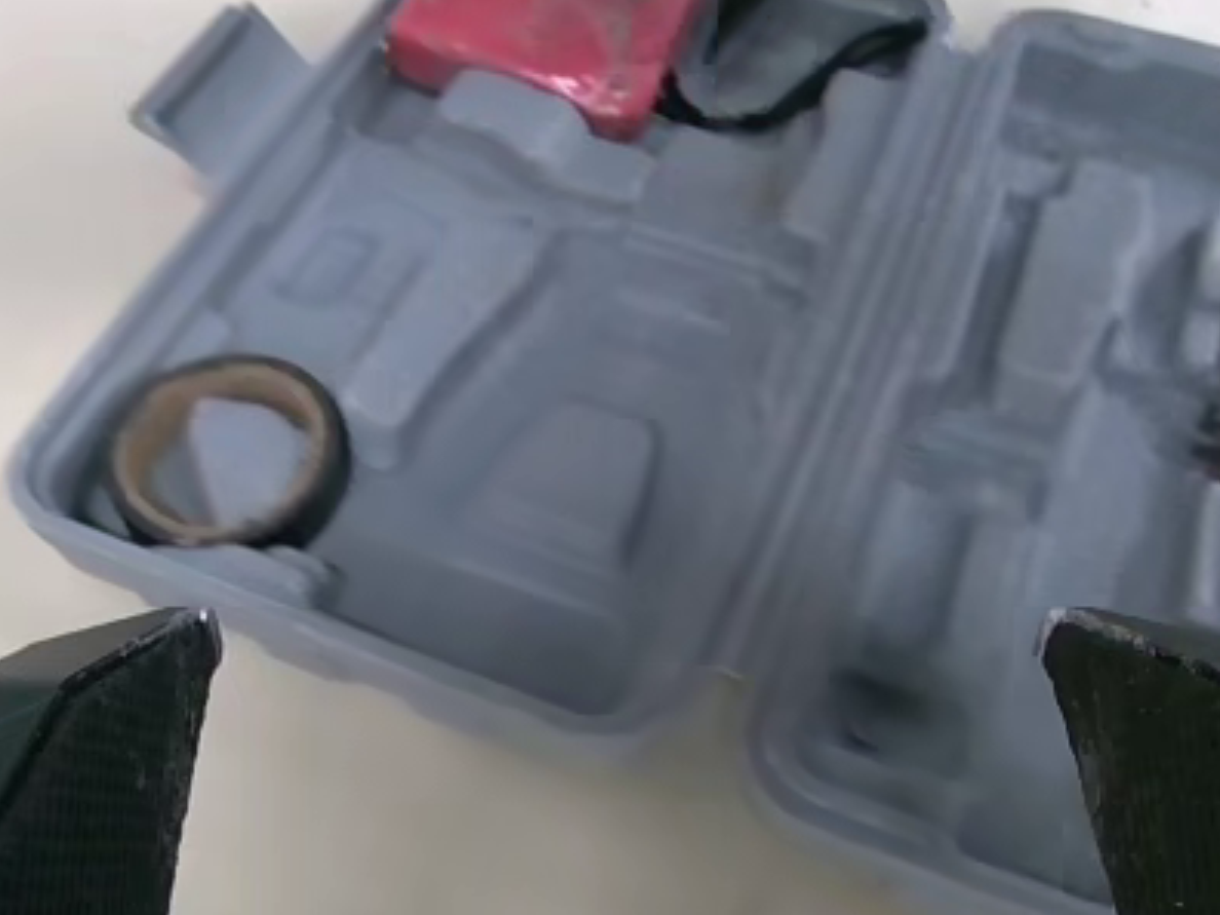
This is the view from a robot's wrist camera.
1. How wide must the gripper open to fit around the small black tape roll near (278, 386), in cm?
4.3 centimetres
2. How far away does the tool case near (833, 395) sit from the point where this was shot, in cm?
21.6 centimetres
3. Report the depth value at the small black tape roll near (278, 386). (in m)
0.224 metres
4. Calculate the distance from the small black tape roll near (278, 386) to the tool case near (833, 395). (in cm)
10.1 centimetres
